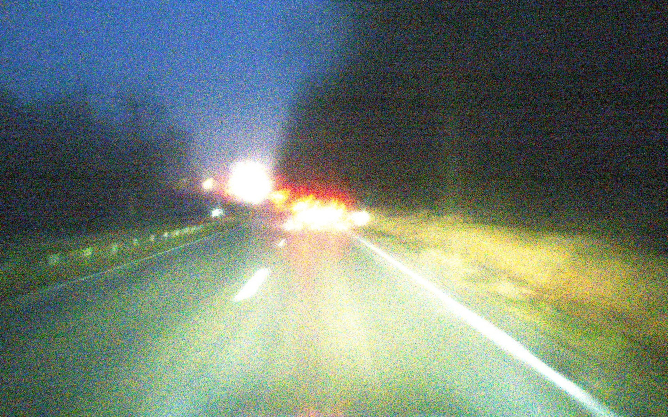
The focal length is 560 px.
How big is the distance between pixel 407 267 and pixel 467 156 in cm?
1106

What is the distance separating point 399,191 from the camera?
43834 mm

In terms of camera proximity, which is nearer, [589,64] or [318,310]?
[318,310]

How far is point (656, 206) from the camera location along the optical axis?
43.1 feet

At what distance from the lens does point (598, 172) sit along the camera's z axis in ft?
54.9

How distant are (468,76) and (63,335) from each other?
64.2 ft

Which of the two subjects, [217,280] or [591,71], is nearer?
[217,280]

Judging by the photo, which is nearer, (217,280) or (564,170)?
(217,280)

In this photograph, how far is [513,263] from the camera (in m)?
12.0

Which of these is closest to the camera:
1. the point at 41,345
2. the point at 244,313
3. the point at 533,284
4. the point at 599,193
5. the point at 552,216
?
the point at 41,345

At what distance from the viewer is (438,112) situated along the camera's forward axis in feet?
86.0

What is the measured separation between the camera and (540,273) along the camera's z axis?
10575 mm

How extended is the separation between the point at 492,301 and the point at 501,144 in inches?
525

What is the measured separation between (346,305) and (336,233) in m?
20.8

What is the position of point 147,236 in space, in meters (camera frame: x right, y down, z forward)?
(-7.09, 1.09, 20.75)

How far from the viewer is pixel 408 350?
6066 millimetres

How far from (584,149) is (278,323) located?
11.2 m

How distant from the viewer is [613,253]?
9.70m

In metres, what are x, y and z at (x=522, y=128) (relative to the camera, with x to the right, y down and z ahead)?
(6.01, -2.40, 18.45)

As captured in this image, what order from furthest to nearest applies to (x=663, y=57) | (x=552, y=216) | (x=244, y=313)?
(x=552, y=216), (x=663, y=57), (x=244, y=313)

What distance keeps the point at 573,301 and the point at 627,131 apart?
7.18 metres

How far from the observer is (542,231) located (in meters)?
13.7

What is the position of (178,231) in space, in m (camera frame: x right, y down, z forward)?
(-7.02, 1.09, 24.55)
